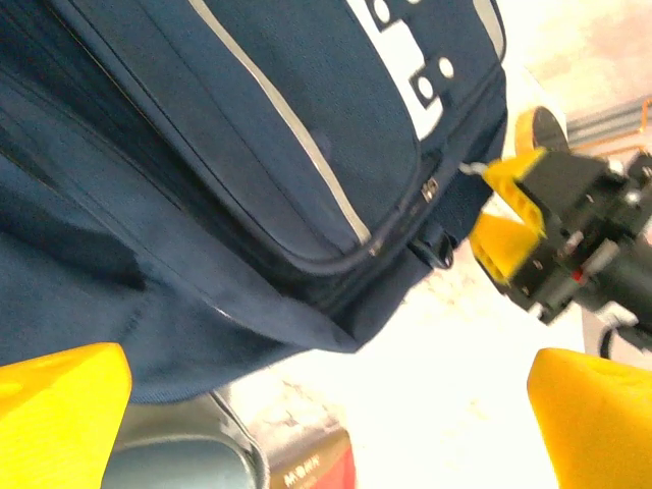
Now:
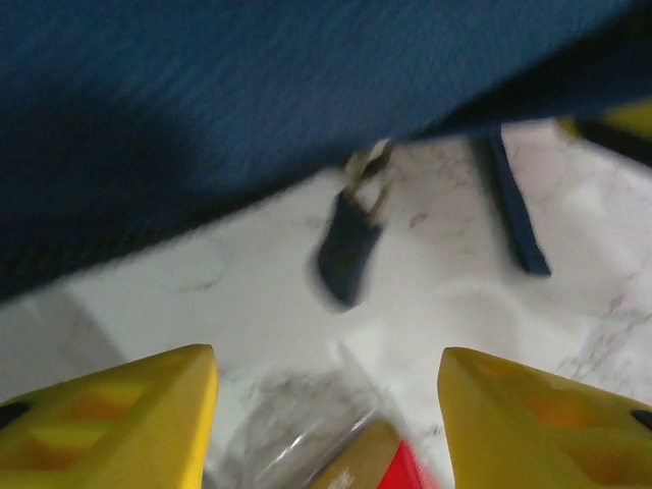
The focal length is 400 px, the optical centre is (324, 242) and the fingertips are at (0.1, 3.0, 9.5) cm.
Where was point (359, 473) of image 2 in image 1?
[323, 459]
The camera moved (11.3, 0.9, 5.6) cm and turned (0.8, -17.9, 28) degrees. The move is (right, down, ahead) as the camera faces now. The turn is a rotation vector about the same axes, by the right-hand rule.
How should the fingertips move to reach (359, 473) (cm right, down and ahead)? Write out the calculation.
In image 1: (323, 459)
Lens distortion: small
With the camera's turn undone = (323, 459) rotated by (-0.8, 17.9, -28) degrees = (565, 427)
Disparity in x = 565 - 359 = 206 px
Pixels from centre = 565 - 324 = 241 px
Depth = (focal length * move right - pixels from centre * move ahead) / disparity = (400 * 11.3 - 241 * 5.6) / 206 = (4520 - 1349.6) / 206 = 3170.4 / 206 = 15.4 cm
Right of the camera = (x - centre x) * depth / focal length = (359 - 324) * 15.4 / 400 = 1.3 cm
Down from the camera = (y - centre y) * depth / focal length = (473 - 242) * 15.4 / 400 = 8.9 cm
Offset = (right, down, depth) - fingertips = (1.3, 8.9, 15.4) - (0.1, 3.0, 9.5) = (1.2, 5.9, 5.9) cm
Would closing now pinch that exact spot? no
